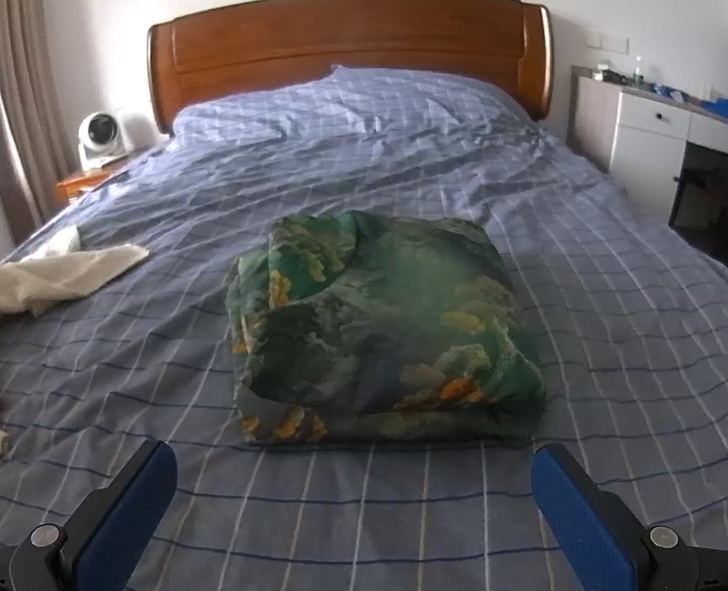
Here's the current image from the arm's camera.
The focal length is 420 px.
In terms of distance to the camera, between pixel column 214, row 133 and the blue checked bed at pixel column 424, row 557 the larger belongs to pixel column 214, row 133.
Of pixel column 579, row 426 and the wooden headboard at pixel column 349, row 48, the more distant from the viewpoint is the wooden headboard at pixel column 349, row 48.
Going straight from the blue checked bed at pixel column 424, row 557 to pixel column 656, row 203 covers 6.2ft.
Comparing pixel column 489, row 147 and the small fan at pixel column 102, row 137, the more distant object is the small fan at pixel column 102, row 137.
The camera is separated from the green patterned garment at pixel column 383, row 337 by 1.0ft.
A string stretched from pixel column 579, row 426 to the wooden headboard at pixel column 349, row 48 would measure 5.6ft.
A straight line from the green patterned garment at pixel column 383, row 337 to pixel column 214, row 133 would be 4.6ft long.
